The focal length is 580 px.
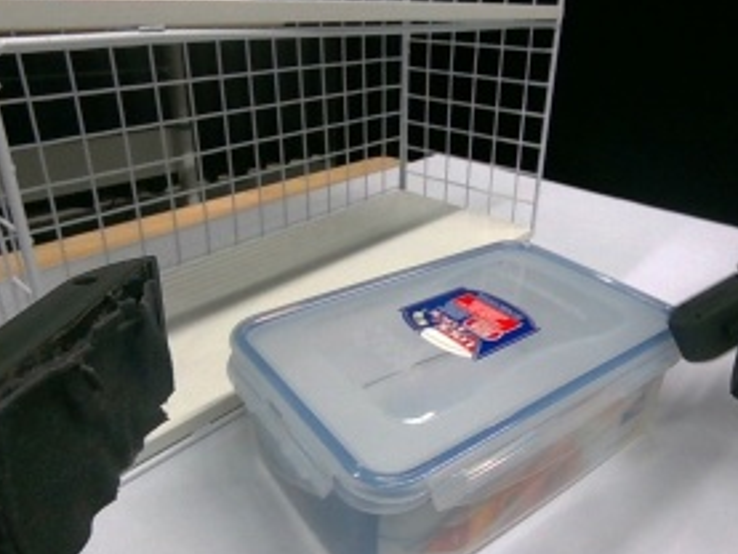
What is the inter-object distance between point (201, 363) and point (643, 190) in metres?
0.646

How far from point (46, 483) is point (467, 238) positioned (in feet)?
1.466

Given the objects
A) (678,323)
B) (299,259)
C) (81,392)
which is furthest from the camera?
(299,259)

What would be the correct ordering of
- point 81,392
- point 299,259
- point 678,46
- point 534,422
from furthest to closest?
point 678,46 > point 299,259 > point 534,422 > point 81,392

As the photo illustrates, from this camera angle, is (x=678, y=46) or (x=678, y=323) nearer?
(x=678, y=323)

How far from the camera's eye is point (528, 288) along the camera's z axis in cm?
29.5

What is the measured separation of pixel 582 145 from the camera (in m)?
0.794

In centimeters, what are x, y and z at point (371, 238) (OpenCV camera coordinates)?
(0.3, -3.3, 48.5)

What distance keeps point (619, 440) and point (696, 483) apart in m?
0.038

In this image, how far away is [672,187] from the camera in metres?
0.720

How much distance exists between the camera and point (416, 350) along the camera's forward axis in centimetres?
24.8

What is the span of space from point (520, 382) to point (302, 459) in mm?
89

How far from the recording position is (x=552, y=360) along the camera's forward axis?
241 mm

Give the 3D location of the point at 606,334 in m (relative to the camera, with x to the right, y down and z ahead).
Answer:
(0.108, 0.026, 0.259)

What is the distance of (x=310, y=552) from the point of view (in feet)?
0.765

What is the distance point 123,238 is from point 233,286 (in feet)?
0.450

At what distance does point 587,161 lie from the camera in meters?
0.793

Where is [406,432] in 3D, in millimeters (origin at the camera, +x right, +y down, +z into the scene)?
(13, 55, 204)

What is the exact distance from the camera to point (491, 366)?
0.237 metres

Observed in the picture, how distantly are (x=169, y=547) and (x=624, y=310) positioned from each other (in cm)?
22.7

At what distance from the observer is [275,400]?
22.5cm

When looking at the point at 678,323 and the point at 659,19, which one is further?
the point at 659,19

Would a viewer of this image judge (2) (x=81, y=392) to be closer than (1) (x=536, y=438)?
Yes
